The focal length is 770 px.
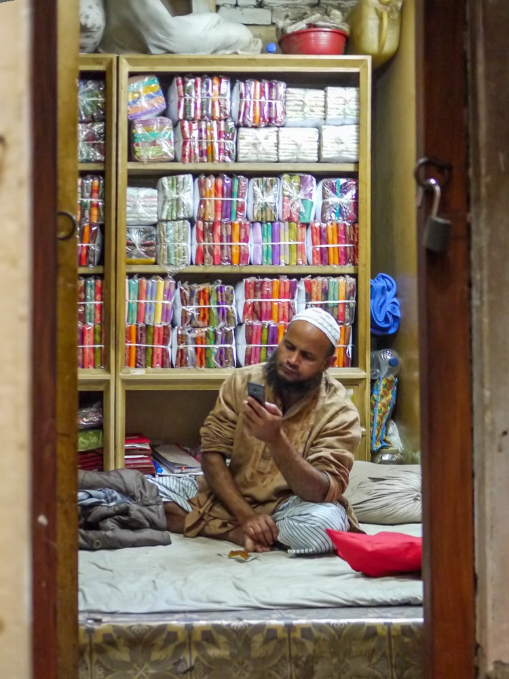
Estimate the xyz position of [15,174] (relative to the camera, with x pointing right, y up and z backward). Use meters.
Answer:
(-0.37, 0.26, -1.20)

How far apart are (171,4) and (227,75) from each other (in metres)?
0.52

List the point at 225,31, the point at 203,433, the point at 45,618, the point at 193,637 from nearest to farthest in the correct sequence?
the point at 45,618 < the point at 193,637 < the point at 203,433 < the point at 225,31

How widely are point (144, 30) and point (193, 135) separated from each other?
54 centimetres

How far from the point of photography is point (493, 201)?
1419 millimetres

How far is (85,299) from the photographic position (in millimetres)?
3811

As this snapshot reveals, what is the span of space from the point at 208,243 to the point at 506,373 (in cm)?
257

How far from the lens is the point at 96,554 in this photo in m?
2.51

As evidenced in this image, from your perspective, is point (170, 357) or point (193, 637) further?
point (170, 357)

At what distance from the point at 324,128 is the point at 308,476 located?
6.49 feet

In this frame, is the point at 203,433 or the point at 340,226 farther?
the point at 340,226

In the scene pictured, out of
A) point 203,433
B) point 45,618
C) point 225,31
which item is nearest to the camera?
point 45,618

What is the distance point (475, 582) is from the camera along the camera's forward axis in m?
1.42

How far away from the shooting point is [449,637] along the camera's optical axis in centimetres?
141

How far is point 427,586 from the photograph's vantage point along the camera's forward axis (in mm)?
1431

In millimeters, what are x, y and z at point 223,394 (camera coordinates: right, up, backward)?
(-119, -210, -2953)

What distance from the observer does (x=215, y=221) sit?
12.6 ft

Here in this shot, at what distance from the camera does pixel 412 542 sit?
2258 mm

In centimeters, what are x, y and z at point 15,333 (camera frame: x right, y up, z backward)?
(-37, 1, -121)

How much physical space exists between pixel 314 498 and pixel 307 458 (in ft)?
0.50

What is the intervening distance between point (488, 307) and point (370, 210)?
3079 millimetres

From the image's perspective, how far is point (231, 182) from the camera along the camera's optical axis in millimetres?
3846

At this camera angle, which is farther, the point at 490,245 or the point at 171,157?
the point at 171,157
